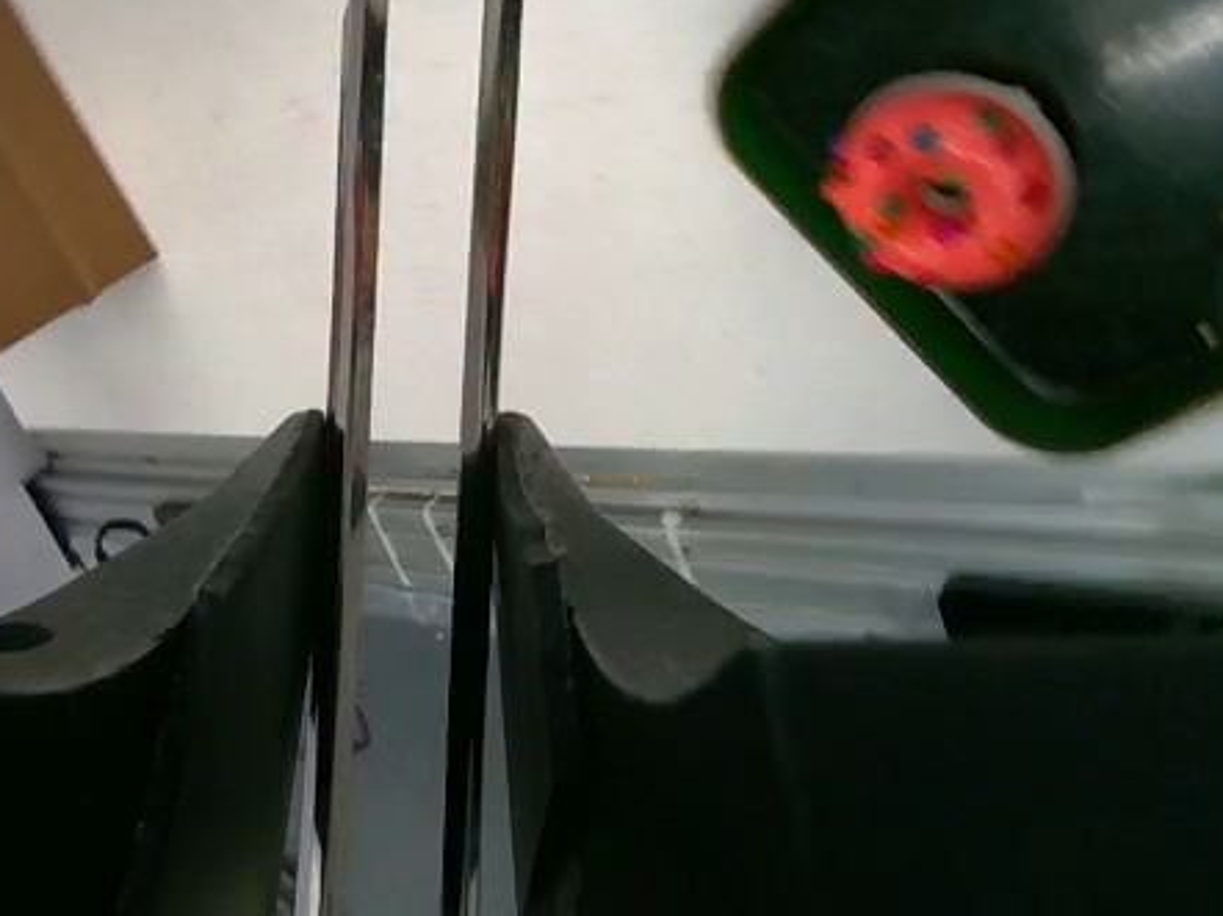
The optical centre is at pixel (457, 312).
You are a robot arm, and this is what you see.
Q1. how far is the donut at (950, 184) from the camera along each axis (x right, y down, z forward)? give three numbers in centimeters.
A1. (15.2, -4.0, 33.2)

